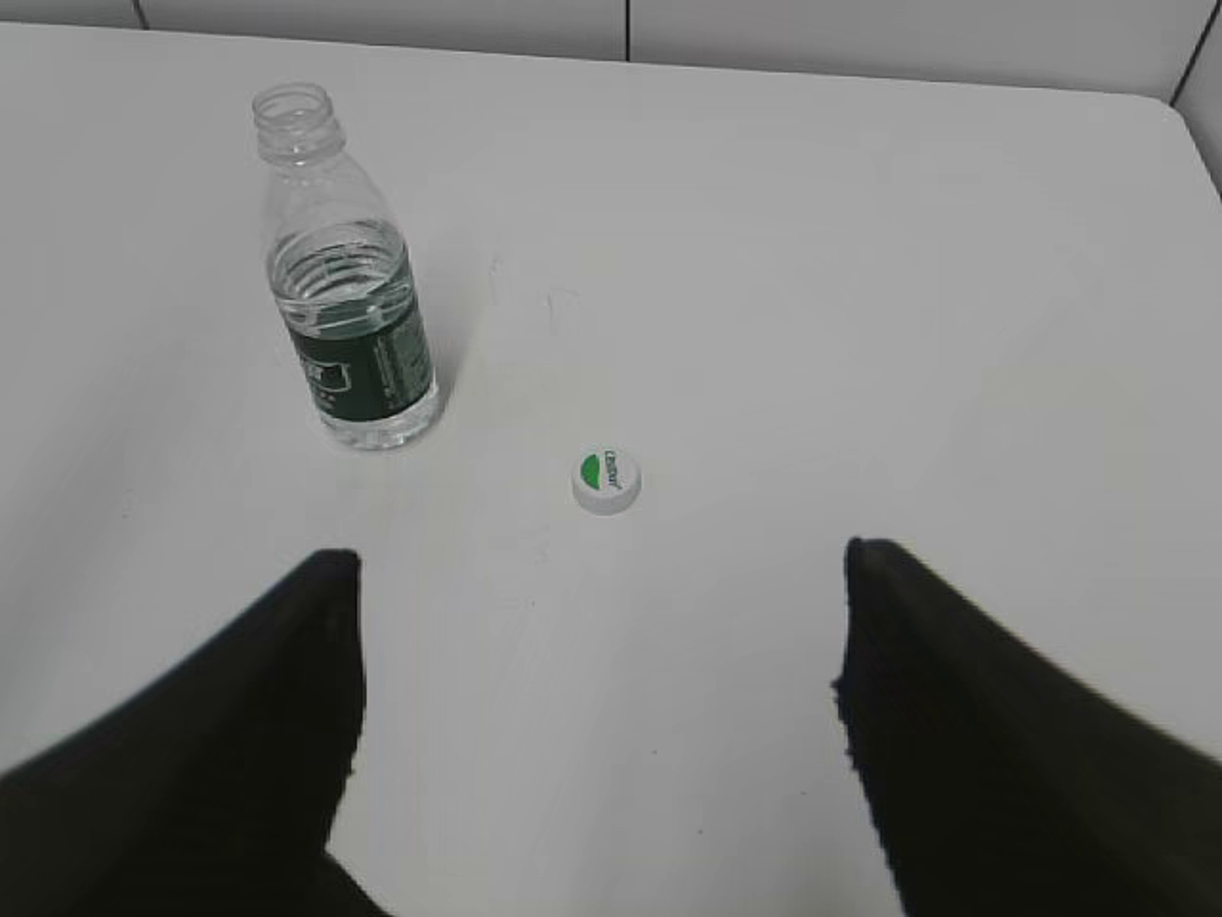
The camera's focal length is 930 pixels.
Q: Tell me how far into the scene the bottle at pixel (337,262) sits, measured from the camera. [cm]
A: That's 37.4 cm.
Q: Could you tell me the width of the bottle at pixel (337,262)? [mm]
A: Roughly 56 mm.
